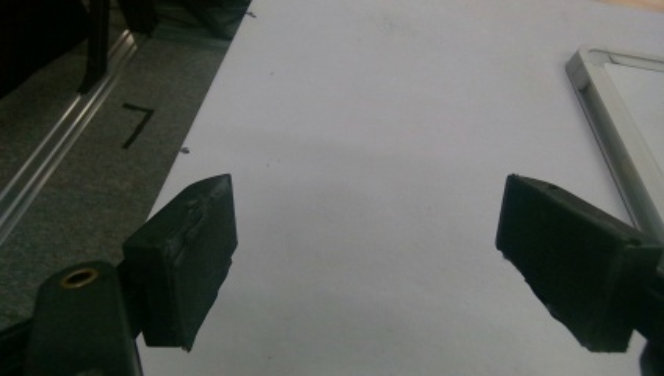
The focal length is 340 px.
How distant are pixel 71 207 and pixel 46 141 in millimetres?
241

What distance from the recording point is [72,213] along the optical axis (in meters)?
0.832

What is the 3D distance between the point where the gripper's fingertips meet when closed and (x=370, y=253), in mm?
48

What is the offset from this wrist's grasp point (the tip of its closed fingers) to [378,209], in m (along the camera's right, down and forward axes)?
(0.012, 0.008, 0.053)

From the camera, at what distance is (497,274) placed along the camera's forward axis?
0.503 feet

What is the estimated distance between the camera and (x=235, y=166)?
166 mm

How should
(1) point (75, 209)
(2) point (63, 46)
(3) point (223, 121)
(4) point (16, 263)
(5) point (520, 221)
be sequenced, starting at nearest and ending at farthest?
(5) point (520, 221), (3) point (223, 121), (4) point (16, 263), (1) point (75, 209), (2) point (63, 46)

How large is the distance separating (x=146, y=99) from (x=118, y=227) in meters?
0.444

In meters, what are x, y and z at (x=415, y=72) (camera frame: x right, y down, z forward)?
(0.056, -0.077, 0.227)

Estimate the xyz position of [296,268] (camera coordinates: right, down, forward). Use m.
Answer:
(-0.015, 0.034, 0.143)

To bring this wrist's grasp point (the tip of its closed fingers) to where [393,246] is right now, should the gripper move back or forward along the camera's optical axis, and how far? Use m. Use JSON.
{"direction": "forward", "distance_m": 0.043}

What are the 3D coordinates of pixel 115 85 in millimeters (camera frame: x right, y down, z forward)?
(-689, -326, 1071)

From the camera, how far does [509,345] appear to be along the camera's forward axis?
0.137m

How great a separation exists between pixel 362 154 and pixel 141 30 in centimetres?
133.6

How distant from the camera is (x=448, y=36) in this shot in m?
0.256

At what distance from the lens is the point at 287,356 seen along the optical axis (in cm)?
12.4

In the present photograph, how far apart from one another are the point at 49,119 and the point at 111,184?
0.307 metres

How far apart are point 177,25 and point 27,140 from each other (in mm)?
650

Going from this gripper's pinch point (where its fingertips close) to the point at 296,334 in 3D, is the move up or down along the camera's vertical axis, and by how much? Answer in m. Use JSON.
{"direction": "down", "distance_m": 0.053}

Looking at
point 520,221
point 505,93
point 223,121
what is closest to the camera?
point 520,221

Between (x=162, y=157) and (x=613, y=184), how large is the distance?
3.260 feet

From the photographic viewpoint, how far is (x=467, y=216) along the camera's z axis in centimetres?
16.9

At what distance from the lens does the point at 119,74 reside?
1102 mm

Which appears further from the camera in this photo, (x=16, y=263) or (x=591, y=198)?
(x=16, y=263)

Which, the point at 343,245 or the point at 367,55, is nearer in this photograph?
the point at 343,245

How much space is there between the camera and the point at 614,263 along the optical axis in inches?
2.56

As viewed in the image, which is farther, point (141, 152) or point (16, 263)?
point (141, 152)
